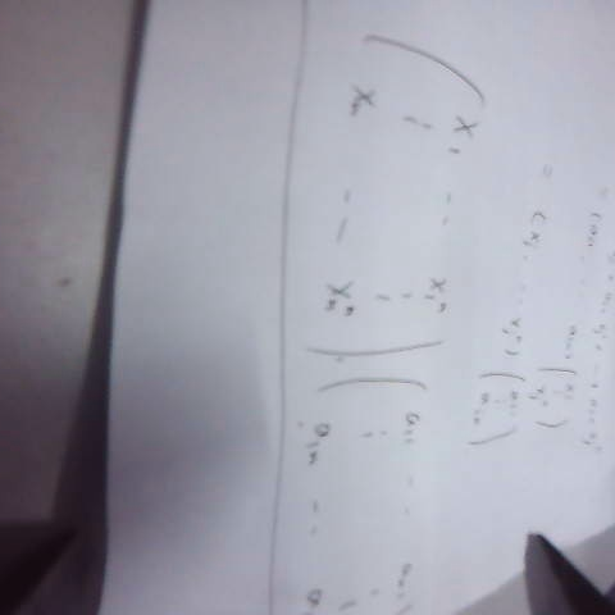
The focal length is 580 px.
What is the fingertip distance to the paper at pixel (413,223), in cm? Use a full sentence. Measured at the fingertips, my distance to the paper at pixel (413,223) is 8.4 centimetres.
